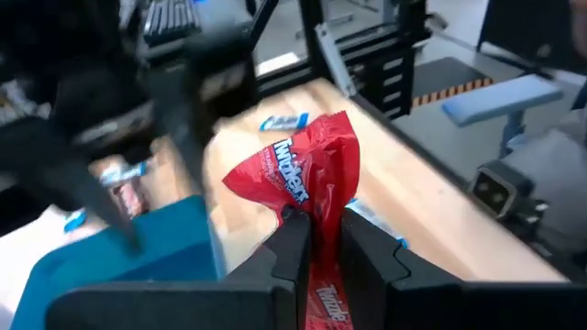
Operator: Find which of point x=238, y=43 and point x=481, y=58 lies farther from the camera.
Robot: Point x=481, y=58.
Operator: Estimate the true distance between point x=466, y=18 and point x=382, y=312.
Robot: 305.5 cm.
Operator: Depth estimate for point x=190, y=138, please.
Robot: 15.2 cm.
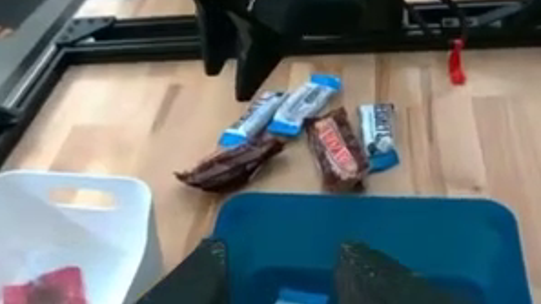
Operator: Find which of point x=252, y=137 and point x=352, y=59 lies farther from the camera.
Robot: Point x=352, y=59.
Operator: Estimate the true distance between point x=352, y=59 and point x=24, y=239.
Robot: 37.6 cm.
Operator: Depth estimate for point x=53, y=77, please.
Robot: 67.0 cm.
